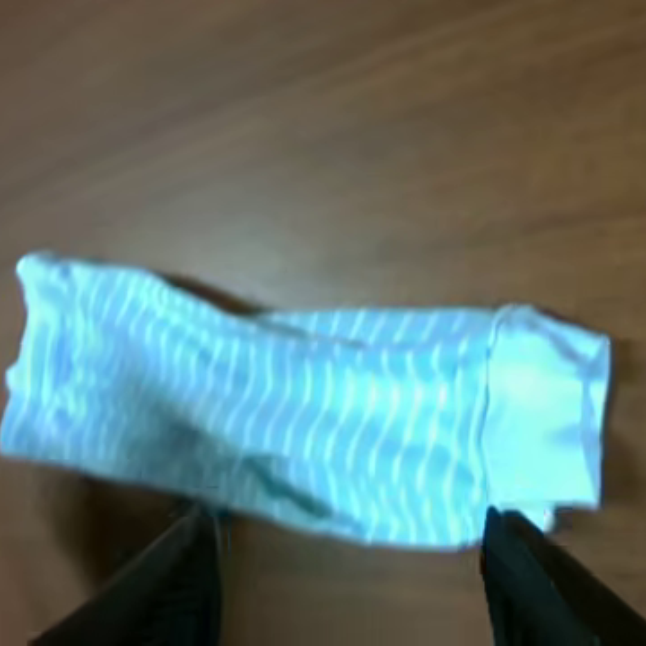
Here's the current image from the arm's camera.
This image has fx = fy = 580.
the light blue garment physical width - 94 millimeters
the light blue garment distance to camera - 247 millimeters
